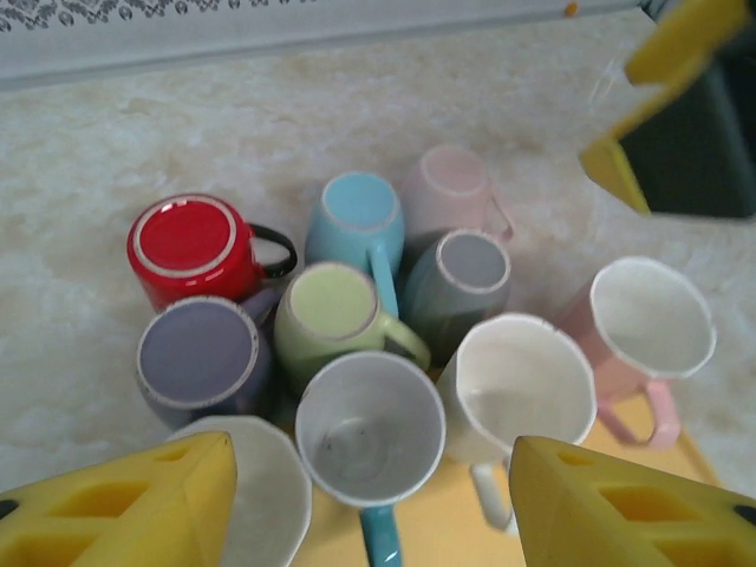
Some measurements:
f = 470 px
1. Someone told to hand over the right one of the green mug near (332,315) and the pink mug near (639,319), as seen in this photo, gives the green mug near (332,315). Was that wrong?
yes
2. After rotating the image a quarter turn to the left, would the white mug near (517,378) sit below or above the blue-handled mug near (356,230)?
above
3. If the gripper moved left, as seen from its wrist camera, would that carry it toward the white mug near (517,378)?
no
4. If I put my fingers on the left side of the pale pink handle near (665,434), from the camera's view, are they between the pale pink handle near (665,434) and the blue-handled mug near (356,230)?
yes
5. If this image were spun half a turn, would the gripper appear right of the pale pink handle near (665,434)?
yes
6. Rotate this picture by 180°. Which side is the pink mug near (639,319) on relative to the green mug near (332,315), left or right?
left
